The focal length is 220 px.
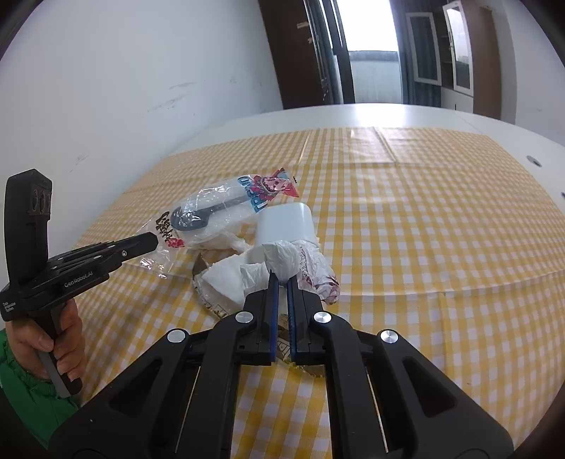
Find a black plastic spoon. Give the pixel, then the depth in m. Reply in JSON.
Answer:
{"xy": [208, 212], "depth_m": 0.207}

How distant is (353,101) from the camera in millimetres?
2691

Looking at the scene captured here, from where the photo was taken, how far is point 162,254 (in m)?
0.187

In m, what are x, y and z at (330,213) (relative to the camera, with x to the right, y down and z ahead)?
(0.064, -0.017, 0.284)

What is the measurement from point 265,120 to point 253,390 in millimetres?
886

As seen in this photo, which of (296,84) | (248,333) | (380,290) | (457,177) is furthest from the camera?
(296,84)

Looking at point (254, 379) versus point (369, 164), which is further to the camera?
point (369, 164)

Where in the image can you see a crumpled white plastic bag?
[300,261]

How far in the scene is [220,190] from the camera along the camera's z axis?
220 mm

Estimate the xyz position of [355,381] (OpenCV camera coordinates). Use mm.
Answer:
(21, 44, 48)

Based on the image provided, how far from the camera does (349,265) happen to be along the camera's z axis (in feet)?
0.702

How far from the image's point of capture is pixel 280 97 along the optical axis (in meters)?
2.021

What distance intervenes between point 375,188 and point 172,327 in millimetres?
326

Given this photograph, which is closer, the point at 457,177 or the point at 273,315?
the point at 273,315

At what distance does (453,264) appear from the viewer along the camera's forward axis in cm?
17.6

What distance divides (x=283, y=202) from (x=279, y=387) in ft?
0.812

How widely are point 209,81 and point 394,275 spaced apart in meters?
1.292

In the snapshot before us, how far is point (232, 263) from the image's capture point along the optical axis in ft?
0.669

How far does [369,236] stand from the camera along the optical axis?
23.8 cm
